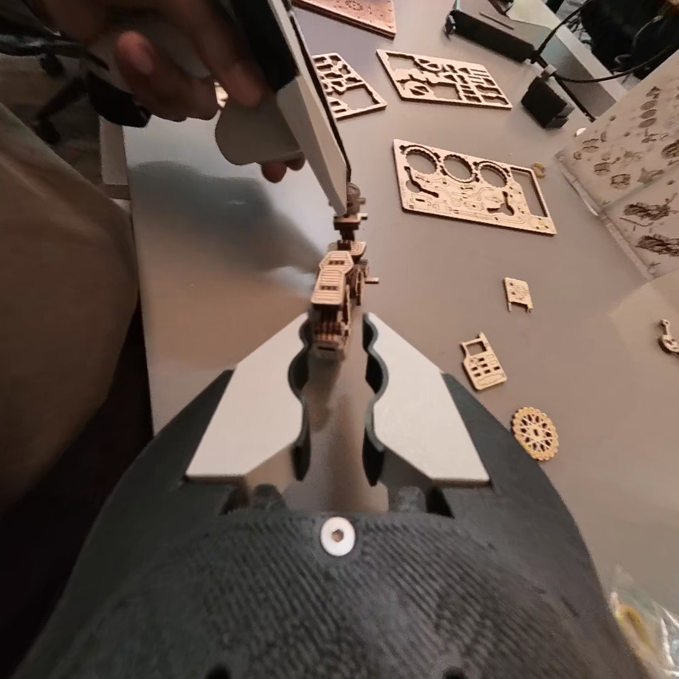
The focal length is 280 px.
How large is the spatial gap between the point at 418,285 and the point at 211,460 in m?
0.192

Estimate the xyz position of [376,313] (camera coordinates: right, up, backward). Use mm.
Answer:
(26, 18, -201)

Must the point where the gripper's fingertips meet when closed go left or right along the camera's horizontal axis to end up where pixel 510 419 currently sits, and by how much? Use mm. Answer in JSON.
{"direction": "right", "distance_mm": 116}

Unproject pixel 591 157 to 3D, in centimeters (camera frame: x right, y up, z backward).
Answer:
(27.1, 19.6, -30.7)

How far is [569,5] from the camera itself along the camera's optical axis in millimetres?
2236

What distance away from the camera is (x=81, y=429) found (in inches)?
4.82

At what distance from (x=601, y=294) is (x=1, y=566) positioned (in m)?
0.423

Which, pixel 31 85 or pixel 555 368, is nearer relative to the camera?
pixel 555 368

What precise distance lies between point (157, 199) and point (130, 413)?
0.145 m

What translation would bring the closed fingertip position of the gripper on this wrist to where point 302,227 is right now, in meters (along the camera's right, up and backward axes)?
(-0.028, 0.070, -0.063)

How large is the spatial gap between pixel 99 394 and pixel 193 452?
0.100m

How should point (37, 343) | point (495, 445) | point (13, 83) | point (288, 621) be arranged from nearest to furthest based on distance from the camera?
point (288, 621), point (495, 445), point (37, 343), point (13, 83)

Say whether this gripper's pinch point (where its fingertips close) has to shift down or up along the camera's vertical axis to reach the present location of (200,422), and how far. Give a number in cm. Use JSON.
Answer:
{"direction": "down", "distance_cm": 3.6}

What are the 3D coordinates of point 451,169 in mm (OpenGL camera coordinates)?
(114, 172, -289)

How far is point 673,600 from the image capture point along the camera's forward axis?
0.170 metres

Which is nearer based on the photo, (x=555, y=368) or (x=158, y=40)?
(x=158, y=40)

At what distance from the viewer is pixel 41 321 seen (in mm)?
112

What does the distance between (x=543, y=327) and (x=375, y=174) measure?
0.643 ft

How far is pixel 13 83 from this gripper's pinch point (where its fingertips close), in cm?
183.0

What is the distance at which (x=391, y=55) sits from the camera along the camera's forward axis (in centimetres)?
34.8

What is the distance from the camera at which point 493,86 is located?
37.5 centimetres

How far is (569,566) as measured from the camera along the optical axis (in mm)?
50

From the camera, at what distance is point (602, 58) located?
4.839ft

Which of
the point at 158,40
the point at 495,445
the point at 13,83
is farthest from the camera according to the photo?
the point at 13,83

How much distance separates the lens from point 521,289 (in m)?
0.241

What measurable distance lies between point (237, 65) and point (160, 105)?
0.060m

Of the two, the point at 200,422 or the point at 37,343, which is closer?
the point at 200,422
